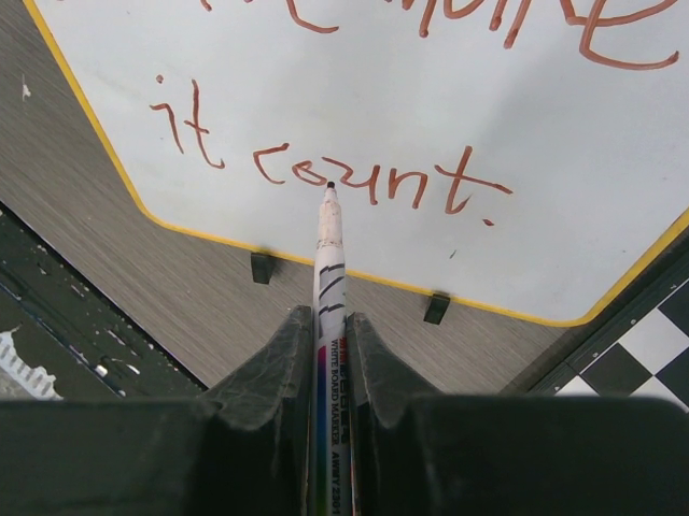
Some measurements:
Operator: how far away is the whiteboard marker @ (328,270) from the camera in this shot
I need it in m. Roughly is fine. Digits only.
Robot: 0.14
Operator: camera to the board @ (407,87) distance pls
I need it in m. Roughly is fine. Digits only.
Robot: 0.22
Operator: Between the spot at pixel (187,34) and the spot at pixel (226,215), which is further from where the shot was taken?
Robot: spot at pixel (226,215)
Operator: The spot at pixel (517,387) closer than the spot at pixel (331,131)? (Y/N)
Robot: N
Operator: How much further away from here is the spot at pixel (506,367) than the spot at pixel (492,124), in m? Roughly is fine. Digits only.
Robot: 0.15
